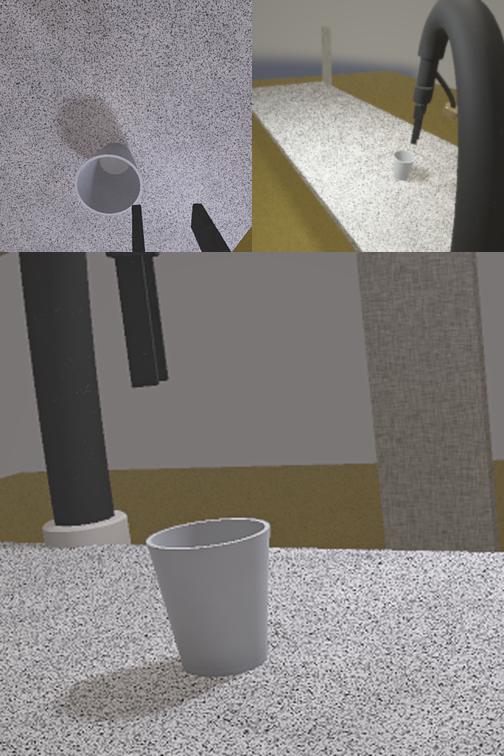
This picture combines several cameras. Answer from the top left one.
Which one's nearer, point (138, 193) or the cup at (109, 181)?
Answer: point (138, 193)
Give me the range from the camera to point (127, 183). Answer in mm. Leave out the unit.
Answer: 257
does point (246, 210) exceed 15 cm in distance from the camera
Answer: yep
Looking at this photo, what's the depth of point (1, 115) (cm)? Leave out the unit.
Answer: 28.7
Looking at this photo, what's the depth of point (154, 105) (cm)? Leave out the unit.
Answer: 27.6
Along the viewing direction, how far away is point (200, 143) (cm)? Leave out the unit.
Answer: 28.5
